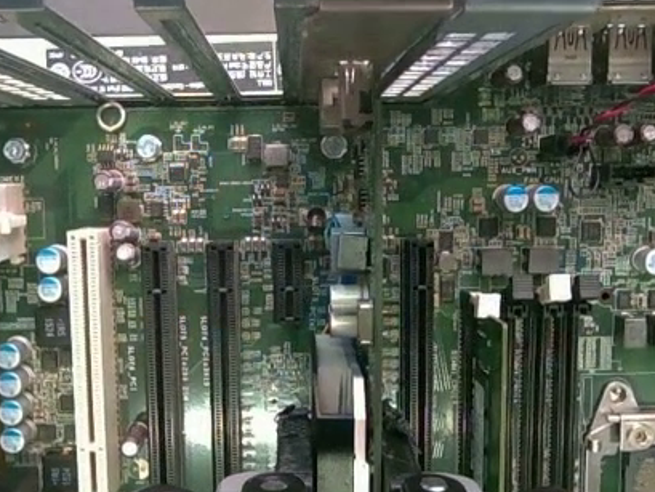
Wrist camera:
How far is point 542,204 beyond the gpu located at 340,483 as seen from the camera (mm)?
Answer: 65 millimetres
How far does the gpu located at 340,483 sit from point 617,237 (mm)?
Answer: 128 millimetres
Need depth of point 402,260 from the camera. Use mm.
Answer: 202 millimetres
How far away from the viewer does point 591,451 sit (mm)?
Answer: 211 millimetres
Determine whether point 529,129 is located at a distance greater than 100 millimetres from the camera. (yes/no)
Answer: yes
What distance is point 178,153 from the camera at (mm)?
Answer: 197 millimetres
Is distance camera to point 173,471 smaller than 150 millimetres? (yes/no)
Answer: no
